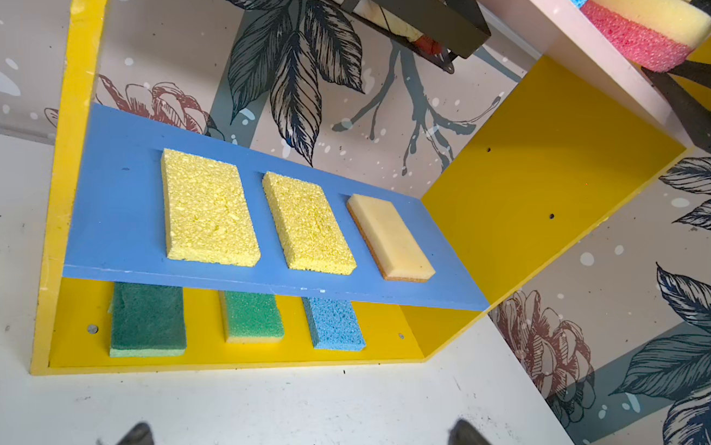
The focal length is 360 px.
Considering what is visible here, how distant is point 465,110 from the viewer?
0.81m

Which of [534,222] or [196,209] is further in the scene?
[534,222]

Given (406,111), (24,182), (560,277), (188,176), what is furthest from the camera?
(560,277)

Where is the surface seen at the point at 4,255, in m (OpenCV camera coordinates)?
(-0.358, 0.032, 0.321)

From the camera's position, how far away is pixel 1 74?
40.8 cm

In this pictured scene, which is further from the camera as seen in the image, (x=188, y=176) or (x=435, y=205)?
(x=435, y=205)

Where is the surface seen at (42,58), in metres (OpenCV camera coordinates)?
(-0.405, -0.200, 0.419)

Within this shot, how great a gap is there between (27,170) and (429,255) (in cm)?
53.0

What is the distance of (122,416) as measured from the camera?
299 millimetres

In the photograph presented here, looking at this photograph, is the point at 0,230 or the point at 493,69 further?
the point at 493,69

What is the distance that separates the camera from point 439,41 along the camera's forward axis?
1.538ft

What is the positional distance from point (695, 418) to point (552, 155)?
473 mm

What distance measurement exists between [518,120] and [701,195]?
0.36m

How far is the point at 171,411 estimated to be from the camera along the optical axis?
0.33 meters

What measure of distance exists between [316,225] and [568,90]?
1.157 ft

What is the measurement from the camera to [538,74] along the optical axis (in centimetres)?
53.1

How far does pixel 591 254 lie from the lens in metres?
0.77

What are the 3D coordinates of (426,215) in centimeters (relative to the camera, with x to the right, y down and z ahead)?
(10.9, -0.9, 61.3)

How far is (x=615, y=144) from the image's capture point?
1.477 feet

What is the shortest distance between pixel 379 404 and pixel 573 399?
18.79 inches

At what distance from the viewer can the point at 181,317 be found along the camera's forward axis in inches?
14.31

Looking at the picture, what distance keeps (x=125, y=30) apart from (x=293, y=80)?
0.834 ft

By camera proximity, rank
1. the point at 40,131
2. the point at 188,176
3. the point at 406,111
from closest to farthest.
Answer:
the point at 188,176 → the point at 40,131 → the point at 406,111
